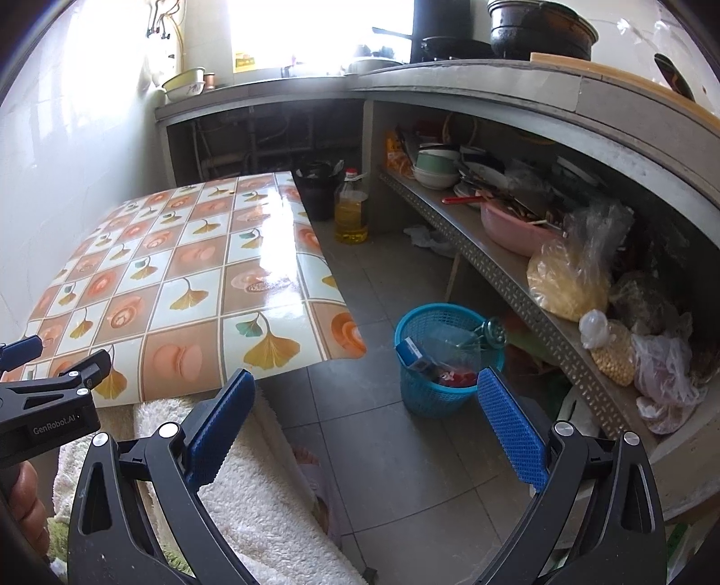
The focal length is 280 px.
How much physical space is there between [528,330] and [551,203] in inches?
14.00

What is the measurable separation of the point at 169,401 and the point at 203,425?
0.593ft

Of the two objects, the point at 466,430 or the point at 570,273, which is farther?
the point at 466,430

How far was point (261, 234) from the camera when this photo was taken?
386 millimetres

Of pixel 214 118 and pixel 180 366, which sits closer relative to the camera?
pixel 180 366

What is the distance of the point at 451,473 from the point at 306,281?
557mm

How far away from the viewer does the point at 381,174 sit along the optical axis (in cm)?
107.1

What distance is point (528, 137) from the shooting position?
0.715m

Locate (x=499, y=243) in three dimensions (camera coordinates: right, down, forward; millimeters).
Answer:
(314, -126, 602)

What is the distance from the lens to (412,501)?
489mm

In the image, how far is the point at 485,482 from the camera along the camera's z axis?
1.673 feet

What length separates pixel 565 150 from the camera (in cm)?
59.3

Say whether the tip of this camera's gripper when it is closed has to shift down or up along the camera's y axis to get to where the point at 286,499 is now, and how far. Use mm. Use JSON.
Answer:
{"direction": "down", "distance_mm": 142}

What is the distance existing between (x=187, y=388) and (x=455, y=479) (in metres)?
0.599

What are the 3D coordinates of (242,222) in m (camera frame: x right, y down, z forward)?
(-0.210, -0.125, 0.420)

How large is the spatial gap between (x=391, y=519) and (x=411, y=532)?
0.056m

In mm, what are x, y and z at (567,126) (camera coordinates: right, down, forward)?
(280, -239, 256)

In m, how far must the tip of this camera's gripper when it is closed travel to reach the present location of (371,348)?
0.699

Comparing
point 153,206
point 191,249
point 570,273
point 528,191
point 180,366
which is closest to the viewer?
point 180,366

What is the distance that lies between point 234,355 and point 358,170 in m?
1.309

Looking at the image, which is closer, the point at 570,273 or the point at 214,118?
the point at 570,273

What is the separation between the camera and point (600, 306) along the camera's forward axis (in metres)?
0.399

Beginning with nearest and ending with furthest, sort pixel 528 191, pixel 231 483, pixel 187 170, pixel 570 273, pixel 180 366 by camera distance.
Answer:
pixel 231 483 → pixel 180 366 → pixel 570 273 → pixel 528 191 → pixel 187 170

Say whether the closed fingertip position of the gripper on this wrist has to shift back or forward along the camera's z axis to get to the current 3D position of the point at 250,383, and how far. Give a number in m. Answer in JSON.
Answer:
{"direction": "back", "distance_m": 0.023}

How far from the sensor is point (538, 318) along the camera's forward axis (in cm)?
45.4

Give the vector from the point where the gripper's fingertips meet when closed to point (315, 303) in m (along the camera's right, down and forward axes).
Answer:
(-0.055, -0.029, 0.156)

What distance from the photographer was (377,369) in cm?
76.1
